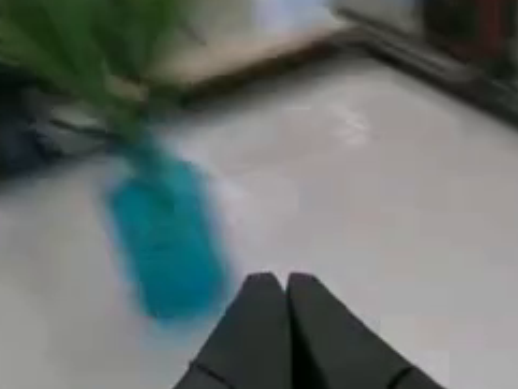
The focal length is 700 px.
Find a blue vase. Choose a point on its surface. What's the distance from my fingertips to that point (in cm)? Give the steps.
Where the fingertips would meet: pixel (285, 308), depth ~ 10.9 cm
Blue vase: pixel (166, 239), depth ~ 40.9 cm
Forward = object depth - fingertip depth = 40.9 - 10.9 = 30.0 cm
Right of the fingertips ~ -4.1 cm
Down from the fingertips ~ 1.0 cm
Total distance = sqrt(forward**2 + right**2 + down**2) = sqrt(30.0**2 + (-4.1)**2 + 1.0**2) = 30.3 cm
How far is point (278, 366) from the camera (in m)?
0.073
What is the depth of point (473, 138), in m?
0.549
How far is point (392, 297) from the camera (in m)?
0.410
